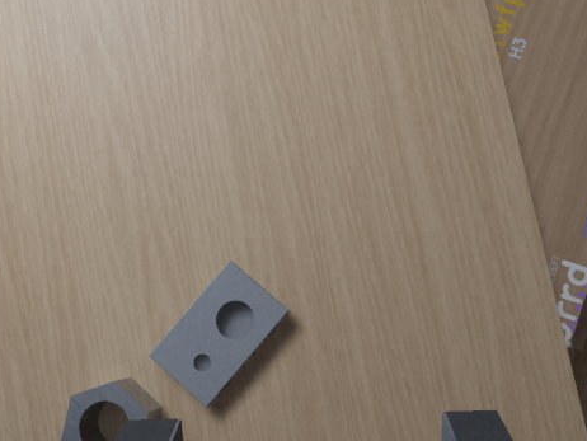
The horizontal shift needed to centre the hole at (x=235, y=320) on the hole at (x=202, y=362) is 2.6 centimetres.
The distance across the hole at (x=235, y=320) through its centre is 2.0 centimetres.
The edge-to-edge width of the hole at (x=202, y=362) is 0.9 centimetres.
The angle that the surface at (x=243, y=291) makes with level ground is 0°.
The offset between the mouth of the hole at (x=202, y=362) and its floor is 0.4 centimetres.
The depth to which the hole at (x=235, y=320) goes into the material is 0.6 centimetres.
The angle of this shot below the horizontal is 78°.
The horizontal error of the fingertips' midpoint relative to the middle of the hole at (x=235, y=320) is 6.0 centimetres.
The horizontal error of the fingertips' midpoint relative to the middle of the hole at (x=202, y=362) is 6.9 centimetres.
